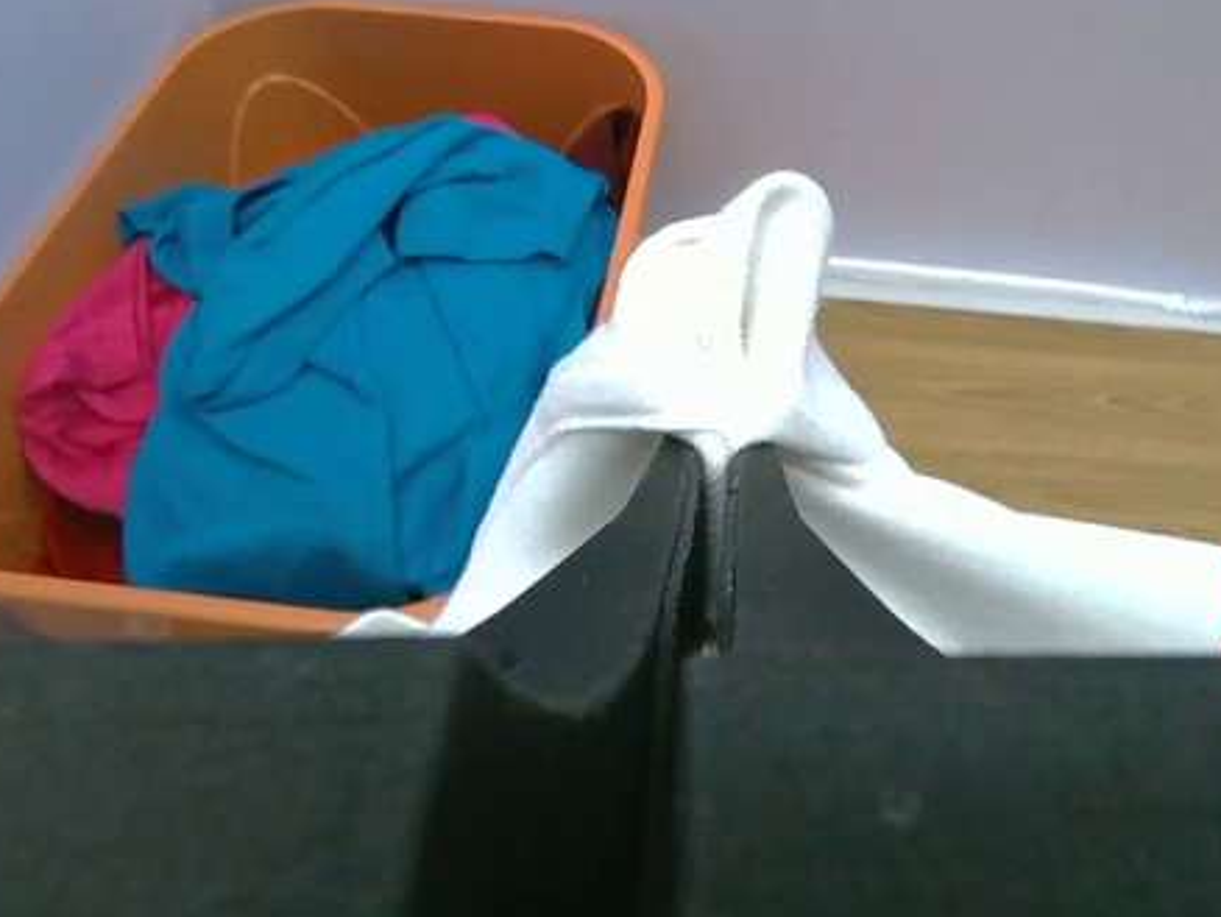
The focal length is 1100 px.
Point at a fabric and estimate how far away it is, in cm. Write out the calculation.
Pixel: (87, 391)
Endpoints: (56, 492), (139, 246)
Span in pixels = sqrt((139 - 56)^2 + (492 - 246)^2) = 260 px
Actual span: about 12.9 cm
Depth = focal length * actual span / span in pixels = 1100 * 12.9 / 260 = 54.6 cm
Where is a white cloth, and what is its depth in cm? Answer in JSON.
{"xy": [709, 358], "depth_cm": 14.3}
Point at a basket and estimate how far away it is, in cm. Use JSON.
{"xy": [288, 79], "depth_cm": 65.3}
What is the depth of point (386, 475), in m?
0.473
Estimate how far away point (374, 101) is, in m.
0.670
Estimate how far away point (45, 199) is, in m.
0.519
